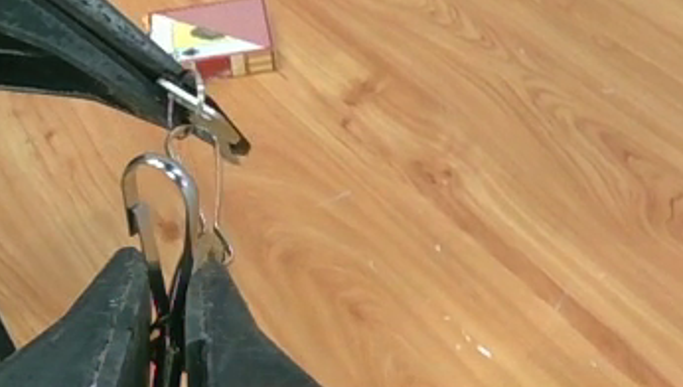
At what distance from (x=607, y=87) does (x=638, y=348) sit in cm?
19.6

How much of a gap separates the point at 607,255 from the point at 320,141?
0.613ft

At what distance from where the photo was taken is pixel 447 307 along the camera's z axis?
0.487 metres

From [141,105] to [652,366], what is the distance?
34.1cm

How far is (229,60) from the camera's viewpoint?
23.70 inches

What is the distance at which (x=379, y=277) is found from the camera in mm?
500

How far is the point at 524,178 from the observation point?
0.545m

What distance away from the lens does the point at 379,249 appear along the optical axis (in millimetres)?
512

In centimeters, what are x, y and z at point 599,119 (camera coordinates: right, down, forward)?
(16.2, -4.8, 57.6)

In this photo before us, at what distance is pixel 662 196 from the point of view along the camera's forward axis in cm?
53.4

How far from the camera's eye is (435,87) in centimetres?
59.9

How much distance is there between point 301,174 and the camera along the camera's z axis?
0.551 meters

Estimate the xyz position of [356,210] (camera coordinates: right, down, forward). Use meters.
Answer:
(0.007, 0.010, 0.531)

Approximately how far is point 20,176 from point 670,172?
414mm

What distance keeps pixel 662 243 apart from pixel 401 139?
16.4cm

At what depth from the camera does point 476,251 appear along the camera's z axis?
510 mm

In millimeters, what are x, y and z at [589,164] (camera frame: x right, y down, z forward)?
(149, -18, 552)
